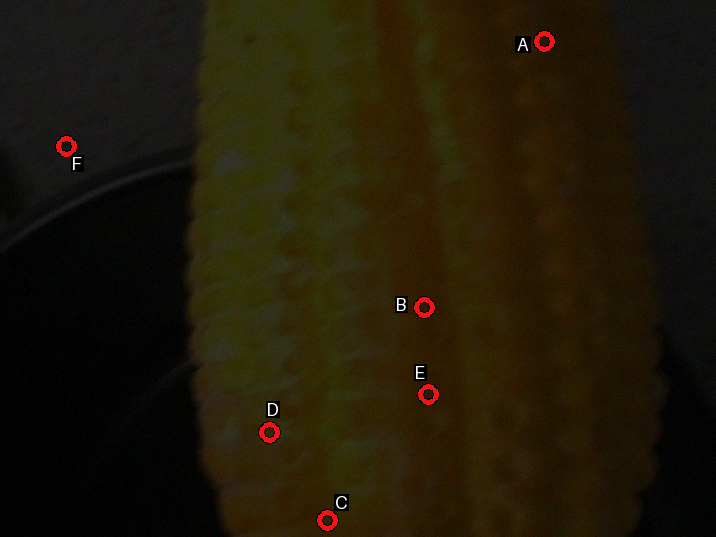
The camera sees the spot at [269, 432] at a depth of 7.5 cm.
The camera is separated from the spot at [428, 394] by 7.2 cm.
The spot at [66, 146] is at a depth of 27.0 cm.
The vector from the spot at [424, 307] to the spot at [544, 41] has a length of 2.8 cm.
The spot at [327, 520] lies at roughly 7.2 cm from the camera.
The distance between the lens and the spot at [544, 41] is 8.2 cm.
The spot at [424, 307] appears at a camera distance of 7.3 cm.
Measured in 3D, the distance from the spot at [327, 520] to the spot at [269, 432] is 0.9 cm.
